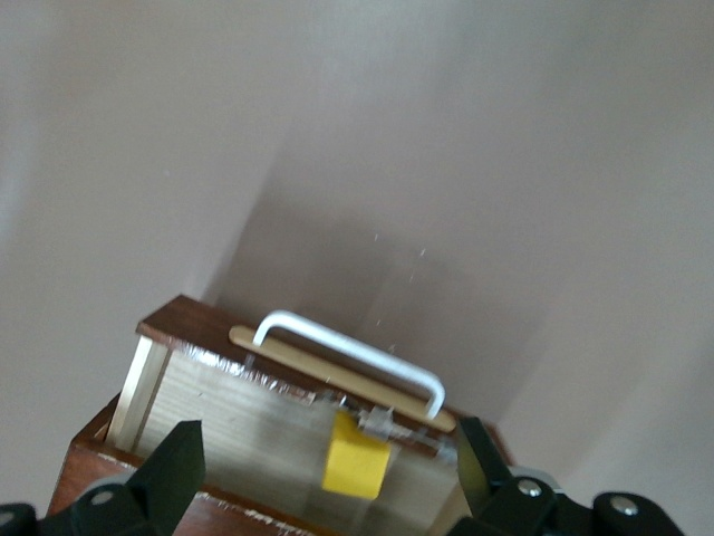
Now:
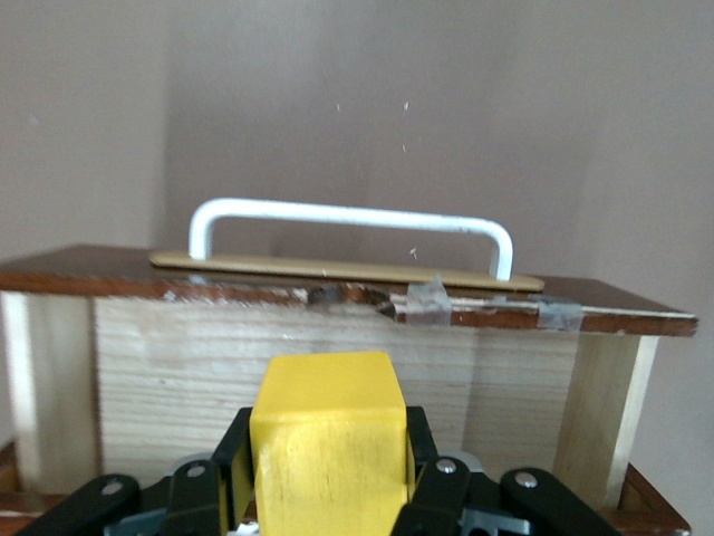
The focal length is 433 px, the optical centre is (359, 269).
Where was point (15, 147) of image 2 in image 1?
[146, 183]
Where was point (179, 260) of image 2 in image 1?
[245, 343]
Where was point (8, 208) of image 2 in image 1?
[124, 219]
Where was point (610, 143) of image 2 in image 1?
[553, 325]
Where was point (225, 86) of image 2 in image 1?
[305, 196]
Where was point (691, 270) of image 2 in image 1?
[580, 428]
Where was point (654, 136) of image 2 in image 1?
[584, 331]
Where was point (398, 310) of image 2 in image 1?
[361, 423]
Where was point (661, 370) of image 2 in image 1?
hidden
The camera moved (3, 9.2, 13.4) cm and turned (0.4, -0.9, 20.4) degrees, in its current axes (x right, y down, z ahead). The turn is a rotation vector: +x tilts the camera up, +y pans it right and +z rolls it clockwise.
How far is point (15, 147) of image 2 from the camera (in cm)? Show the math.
In image 1: (146, 183)
Lens distortion: small
Corrected for the turn = (146, 183) rotated by (-0.4, 0.9, -20.4) degrees = (139, 264)
Disparity in x = 139 - 15 = 124 px
Pixels from centre = 139 - 359 = -220 px
Depth = (focal length · move right - pixels from centre · move ahead) / disparity = (433 · 3 - (-220) · 13.4) / 124 = (1299 - (-2948)) / 124 = 4247 / 124 = 34.2 cm
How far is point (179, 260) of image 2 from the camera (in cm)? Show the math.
In image 1: (245, 343)
Lens distortion: small
Corrected for the turn = (245, 343) rotated by (-0.4, 0.9, -20.4) degrees = (285, 380)
Disparity in y = 380 - 260 = 120 px
Pixels from centre = 380 - 269 = 111 px
Depth = (focal length · move down - pixels from centre · move ahead) / disparity = (433 · 9.2 - 111 · 13.4) / 120 = (3983.6 - 1487.4) / 120 = 2496.2 / 120 = 20.8 cm
